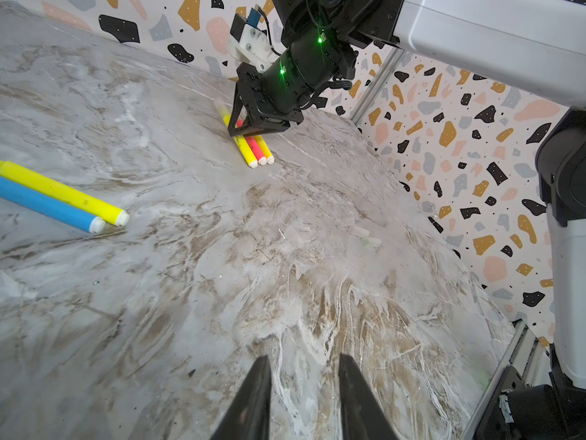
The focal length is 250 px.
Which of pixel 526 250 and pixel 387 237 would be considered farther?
pixel 526 250

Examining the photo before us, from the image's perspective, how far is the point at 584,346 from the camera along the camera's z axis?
9.53 inches

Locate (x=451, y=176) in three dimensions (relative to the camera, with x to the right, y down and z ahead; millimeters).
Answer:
(441, -111, 666)

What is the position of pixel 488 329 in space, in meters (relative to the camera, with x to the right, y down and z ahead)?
(0.390, 0.204, 0.460)

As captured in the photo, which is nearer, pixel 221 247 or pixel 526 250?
pixel 221 247

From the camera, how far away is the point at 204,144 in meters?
0.394

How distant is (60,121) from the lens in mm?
299

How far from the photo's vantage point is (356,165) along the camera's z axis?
630 mm

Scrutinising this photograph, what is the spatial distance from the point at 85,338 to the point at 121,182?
0.157 m

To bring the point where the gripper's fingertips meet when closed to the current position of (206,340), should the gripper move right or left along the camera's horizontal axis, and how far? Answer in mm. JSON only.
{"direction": "left", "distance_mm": 83}

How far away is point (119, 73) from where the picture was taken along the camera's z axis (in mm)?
400

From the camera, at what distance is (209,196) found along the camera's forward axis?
33.3 cm

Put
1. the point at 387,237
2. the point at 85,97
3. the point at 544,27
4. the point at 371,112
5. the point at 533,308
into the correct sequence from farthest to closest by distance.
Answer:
the point at 371,112
the point at 533,308
the point at 387,237
the point at 85,97
the point at 544,27

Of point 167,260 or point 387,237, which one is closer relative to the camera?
point 167,260

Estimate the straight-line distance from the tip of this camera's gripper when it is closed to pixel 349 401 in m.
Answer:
0.027

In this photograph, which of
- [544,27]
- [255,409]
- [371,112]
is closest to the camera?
[255,409]

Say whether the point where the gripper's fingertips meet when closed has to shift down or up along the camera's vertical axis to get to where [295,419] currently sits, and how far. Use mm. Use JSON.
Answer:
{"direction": "down", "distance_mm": 114}

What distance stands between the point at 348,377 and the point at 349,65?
302mm

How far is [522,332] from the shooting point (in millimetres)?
522

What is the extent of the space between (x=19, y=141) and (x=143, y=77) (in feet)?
0.708

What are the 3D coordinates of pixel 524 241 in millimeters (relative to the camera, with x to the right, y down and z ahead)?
(550, 46, 550)

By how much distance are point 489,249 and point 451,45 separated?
570 millimetres

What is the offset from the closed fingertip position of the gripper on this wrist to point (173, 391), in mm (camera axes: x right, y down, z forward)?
(-97, 70, 101)

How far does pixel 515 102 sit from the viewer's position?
55.6 centimetres

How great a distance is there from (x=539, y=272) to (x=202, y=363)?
2.371ft

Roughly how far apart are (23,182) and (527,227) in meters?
0.847

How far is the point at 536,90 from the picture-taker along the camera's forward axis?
203 mm
